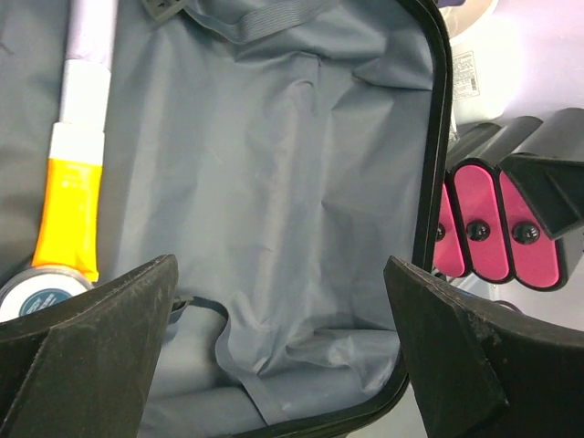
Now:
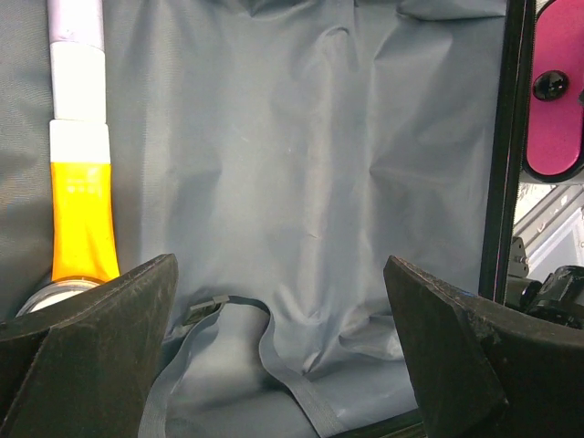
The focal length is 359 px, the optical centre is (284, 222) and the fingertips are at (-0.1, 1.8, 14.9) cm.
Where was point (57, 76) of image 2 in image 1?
[68, 87]
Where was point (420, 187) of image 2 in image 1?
[362, 218]
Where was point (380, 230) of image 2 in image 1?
[327, 253]
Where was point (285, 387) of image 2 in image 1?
[238, 382]
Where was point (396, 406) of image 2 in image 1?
[333, 404]
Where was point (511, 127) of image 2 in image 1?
[434, 175]
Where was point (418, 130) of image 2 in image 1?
[363, 172]
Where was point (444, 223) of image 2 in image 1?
[380, 250]
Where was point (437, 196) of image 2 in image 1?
[375, 227]
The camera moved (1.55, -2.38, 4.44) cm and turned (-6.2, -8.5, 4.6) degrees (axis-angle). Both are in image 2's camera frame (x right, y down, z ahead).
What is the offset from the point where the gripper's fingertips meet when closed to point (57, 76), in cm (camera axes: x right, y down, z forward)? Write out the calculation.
Same point in image 1: (68, 87)
Lens distortion: small
Without the rotation = (68, 87) rotated by (6.2, 8.5, -4.6) degrees = (117, 69)
Disparity in x = 117 - 57 = 60 px
Pixels from centre = 117 - 284 = -167 px
Depth = (focal length * move right - pixels from centre * move ahead) / disparity = (359 * 1.55 - (-167) * 4.44) / 60 = (556.45 - (-741.48)) / 60 = 1297.93 / 60 = 21.6 cm
Right of the camera ≈ -13.9 cm
Down from the camera ≈ -8.9 cm
From the fingertips = (right, down, depth) - fingertips = (-13.9, -8.9, 21.6) - (-0.1, 1.8, 14.9) = (-13.8, -10.7, 6.7) cm
Is that point where the fingertips would close? no
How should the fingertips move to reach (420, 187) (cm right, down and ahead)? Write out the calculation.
Same point in image 1: (362, 218)
Lens distortion: small
Without the rotation = (362, 218) rotated by (6.2, 8.5, -4.6) degrees = (419, 169)
Disparity in y = 169 - 187 = -18 px
Pixels from centre = 169 - 222 = -53 px
Depth = (focal length * move down - pixels from centre * move ahead) / disparity = (359 * (-2.38) - (-53) * 4.44) / (-18) = (-854.42 - (-235.32)) / (-18) = -619.1 / (-18) = 34.4 cm
Right of the camera = (x - centre x) * depth / focal length = (420 - 284) * 34.4 / 359 = 13.0 cm
Down from the camera = (y - centre y) * depth / focal length = (187 - 222) * 34.4 / 359 = -3.4 cm
From the fingertips = (right, down, depth) - fingertips = (13.0, -3.4, 34.4) - (-0.1, 1.8, 14.9) = (13.1, -5.2, 19.5) cm
Is that point where the fingertips would close? no
